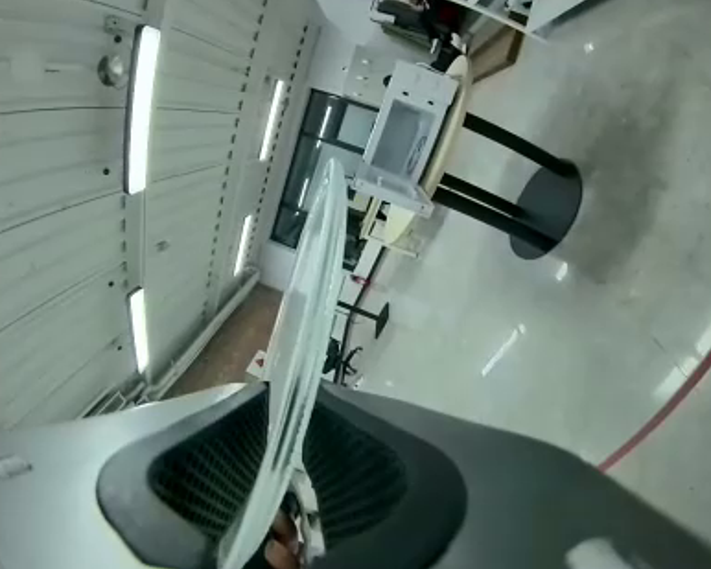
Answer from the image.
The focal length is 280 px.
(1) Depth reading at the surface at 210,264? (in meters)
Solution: 4.52 m
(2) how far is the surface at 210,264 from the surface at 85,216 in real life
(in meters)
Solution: 2.99 m
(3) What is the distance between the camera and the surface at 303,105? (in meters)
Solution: 5.04 m
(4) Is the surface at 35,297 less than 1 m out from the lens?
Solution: No
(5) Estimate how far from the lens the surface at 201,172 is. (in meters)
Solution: 3.08 m
